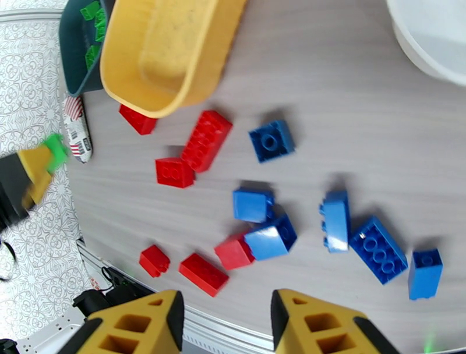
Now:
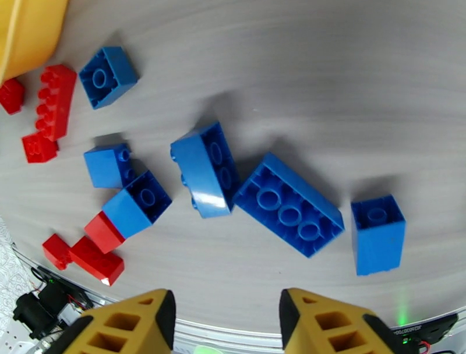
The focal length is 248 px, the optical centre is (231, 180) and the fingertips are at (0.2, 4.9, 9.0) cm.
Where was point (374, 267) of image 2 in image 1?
[419, 294]
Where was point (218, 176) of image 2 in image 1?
[346, 227]
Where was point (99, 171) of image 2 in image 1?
[246, 207]
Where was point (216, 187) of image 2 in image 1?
[344, 234]
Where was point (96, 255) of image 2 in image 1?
[205, 270]
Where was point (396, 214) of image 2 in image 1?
[438, 261]
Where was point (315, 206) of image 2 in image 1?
[395, 252]
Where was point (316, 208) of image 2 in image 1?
[395, 252]
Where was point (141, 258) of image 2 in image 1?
[246, 277]
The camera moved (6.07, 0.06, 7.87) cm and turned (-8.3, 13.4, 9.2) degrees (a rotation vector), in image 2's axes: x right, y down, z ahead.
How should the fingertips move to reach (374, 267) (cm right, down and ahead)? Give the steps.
In image 1: (419, 294)
Lens distortion: too large to triangulate
Estimated depth: about 12.4 cm
Right of the camera: about 8.8 cm
Down from the camera: about 5.4 cm
From the fingertips = (right, down, depth) - fingertips = (8.8, 5.4, 12.4) - (0.2, 4.9, 9.0) = (8.6, 0.5, 3.4) cm
Between the fingers? no
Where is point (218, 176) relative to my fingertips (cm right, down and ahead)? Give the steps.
In image 1: (346, 227)
Lens distortion: too large to triangulate
Estimated depth: about 13.1 cm
Right of the camera = (x - centre x) * depth / focal length = (218 - 231) * 13.1 / 248 = -0.7 cm
Down from the camera = (y - centre y) * depth / focal length = (176 - 180) * 13.1 / 248 = -0.2 cm
From the fingertips = (right, down, depth) - fingertips = (-0.7, -0.2, 13.1) - (0.2, 4.9, 9.0) = (-0.9, -5.1, 4.1) cm
Between the fingers? no
